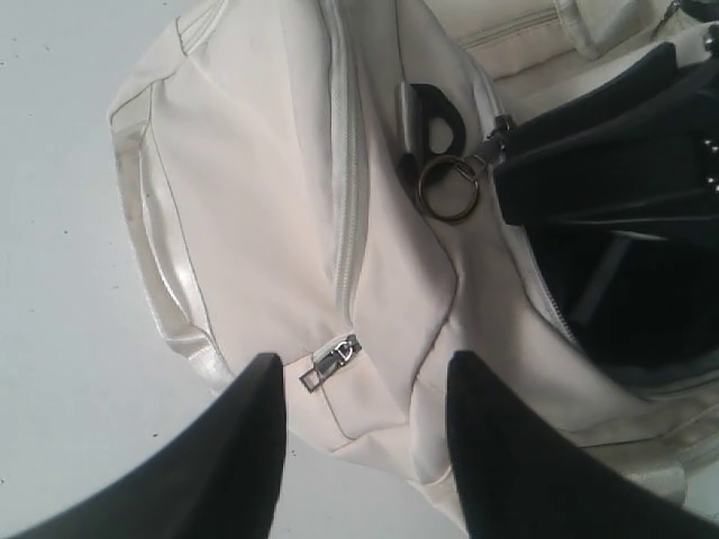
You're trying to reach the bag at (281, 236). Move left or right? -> left
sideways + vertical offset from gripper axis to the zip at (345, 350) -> left 0.008 m, down 0.086 m
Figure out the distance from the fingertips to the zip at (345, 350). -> approx. 0.179 m
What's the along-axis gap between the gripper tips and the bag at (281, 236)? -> approx. 0.186 m
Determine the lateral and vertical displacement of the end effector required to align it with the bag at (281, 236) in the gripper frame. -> left 0.044 m, down 0.031 m
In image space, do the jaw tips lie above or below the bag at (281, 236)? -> below
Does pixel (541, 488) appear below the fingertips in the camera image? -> yes
